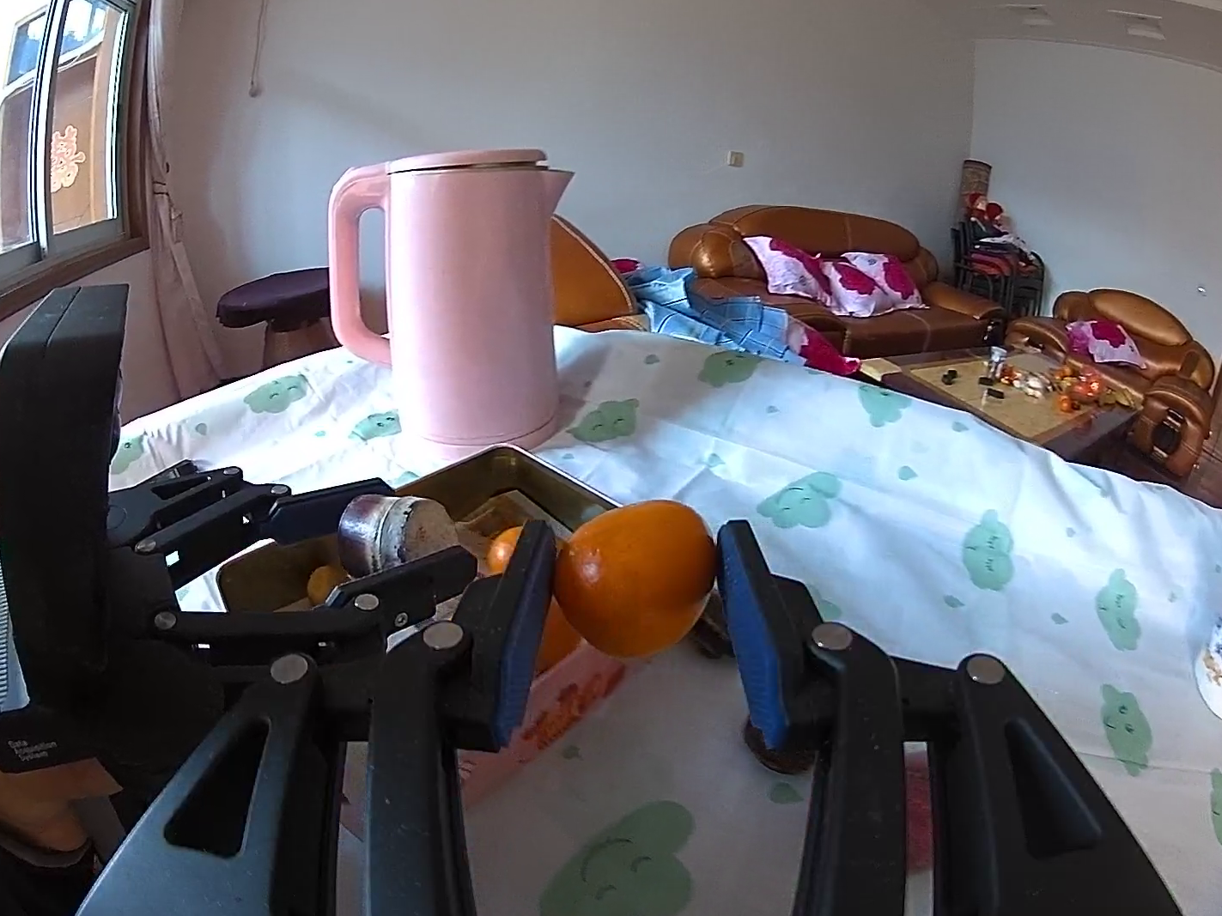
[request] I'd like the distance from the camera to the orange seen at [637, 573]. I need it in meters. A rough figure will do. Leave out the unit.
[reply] 0.11
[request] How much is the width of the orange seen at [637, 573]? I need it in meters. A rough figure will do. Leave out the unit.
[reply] 0.04
